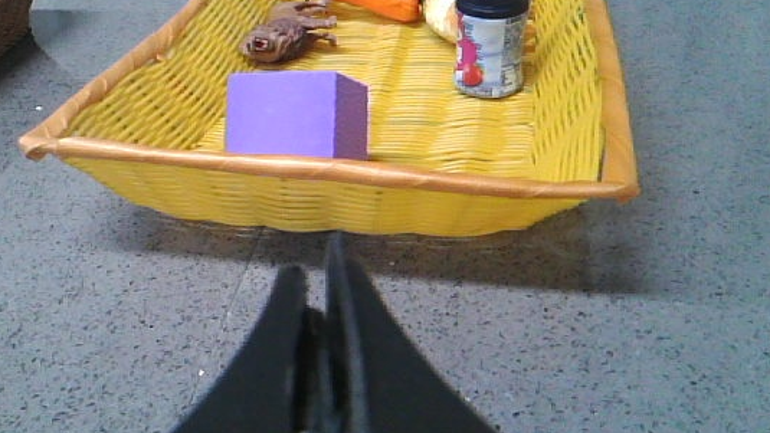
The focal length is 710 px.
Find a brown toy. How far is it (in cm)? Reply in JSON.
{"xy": [284, 32], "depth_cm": 54.9}
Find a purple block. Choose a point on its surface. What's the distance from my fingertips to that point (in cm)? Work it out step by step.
Where the fingertips would meet: pixel (327, 317), depth ≈ 11.7 cm
Purple block: pixel (292, 115), depth ≈ 34.7 cm
Ahead = object depth - fingertip depth = 34.7 - 11.7 = 23.0 cm
Right of the fingertips ≈ -1.1 cm
Down from the fingertips ≈ -3.5 cm
Distance = √(ahead² + right² + down²) = √(23.0² + (-1.1)² + (-3.5)²) = 23.3 cm
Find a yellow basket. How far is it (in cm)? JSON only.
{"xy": [343, 183], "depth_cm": 32.6}
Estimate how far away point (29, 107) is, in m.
0.555
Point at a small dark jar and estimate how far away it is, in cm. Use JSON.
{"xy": [491, 32], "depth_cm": 46.3}
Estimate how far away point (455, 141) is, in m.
0.450
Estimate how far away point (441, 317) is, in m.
0.335
